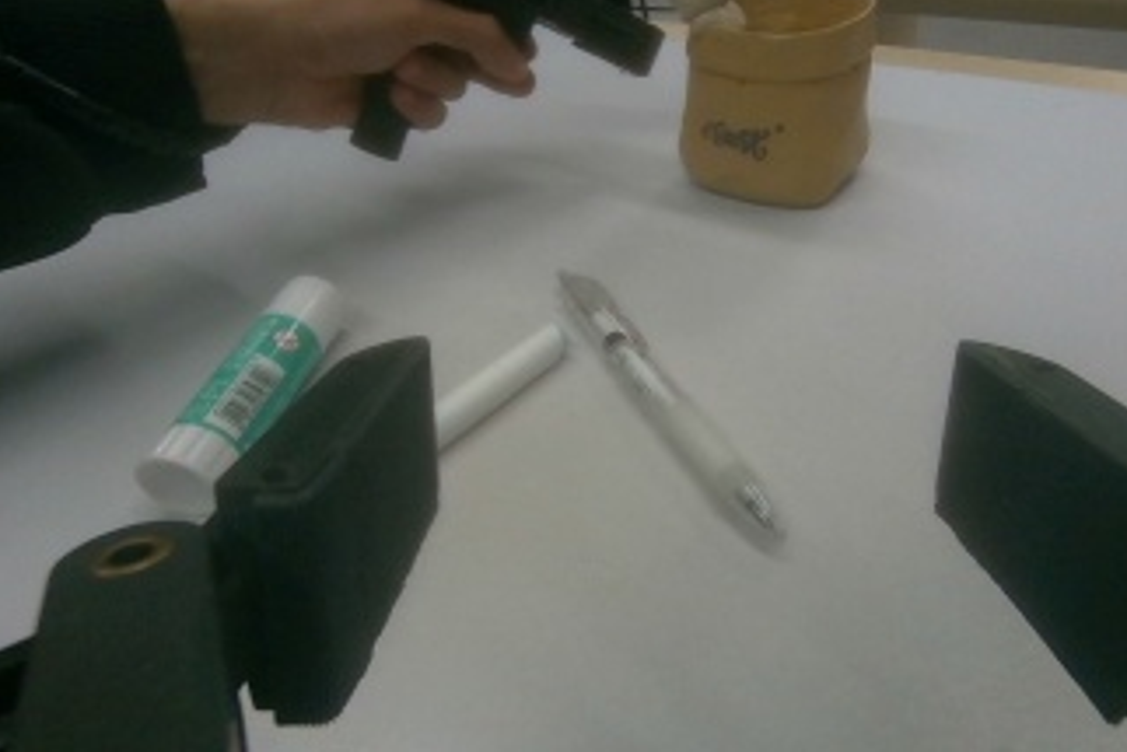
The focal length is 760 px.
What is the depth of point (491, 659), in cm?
17.9
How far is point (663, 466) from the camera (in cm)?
22.2
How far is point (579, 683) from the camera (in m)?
0.172
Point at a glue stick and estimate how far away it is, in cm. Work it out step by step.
Location: (246, 393)
Opposite edges: (161, 504), (332, 287)
Size in the image = √((332 - 161)² + (504 - 287)²) = 276 px
True size ≈ 9.5 cm
Depth = focal length · true size / size in the image = 760 · 9.5 / 276 = 26.2 cm
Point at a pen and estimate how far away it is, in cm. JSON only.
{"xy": [705, 449], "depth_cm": 21.9}
